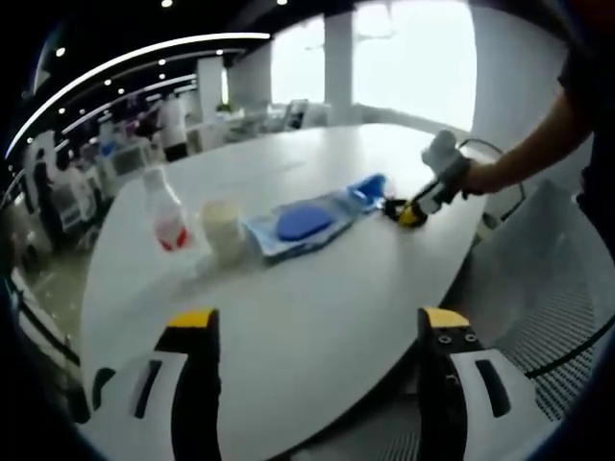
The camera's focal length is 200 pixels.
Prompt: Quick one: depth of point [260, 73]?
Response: 3.685 metres

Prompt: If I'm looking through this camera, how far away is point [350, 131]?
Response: 1.294 metres

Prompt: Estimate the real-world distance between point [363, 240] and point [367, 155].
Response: 0.569 metres

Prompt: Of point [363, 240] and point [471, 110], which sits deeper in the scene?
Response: point [471, 110]

